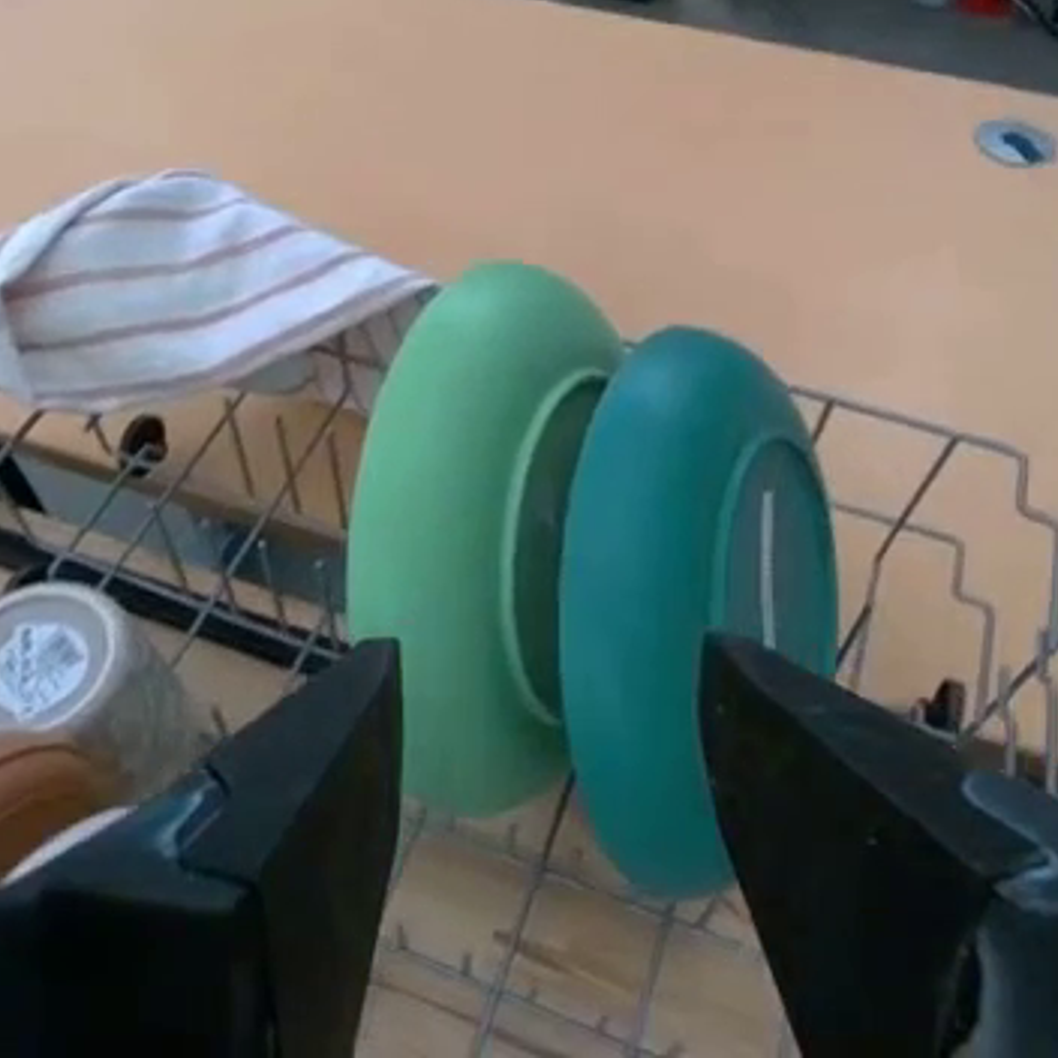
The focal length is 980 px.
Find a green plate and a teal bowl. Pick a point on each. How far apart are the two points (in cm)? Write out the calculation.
Green plate: at (473, 578), depth ≈ 36.2 cm
Teal bowl: at (698, 602), depth ≈ 35.3 cm
Difference in the image plane ≈ 8.1 cm
Depth difference = 36.2 − 35.3 = 0.9 cm
Straight-line distance = √(difference in the image plane² + depth difference²) = √(8.1² + 0.9²) = 8.1 cm
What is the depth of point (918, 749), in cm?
7.7
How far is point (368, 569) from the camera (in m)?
0.35
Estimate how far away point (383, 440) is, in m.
0.35
